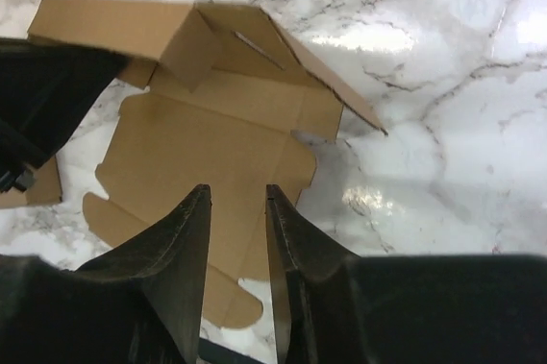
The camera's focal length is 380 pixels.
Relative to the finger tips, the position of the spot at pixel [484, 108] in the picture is higher.
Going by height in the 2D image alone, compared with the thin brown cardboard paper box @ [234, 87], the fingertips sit lower.
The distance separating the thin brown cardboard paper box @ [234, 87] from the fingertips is 10.1 cm.
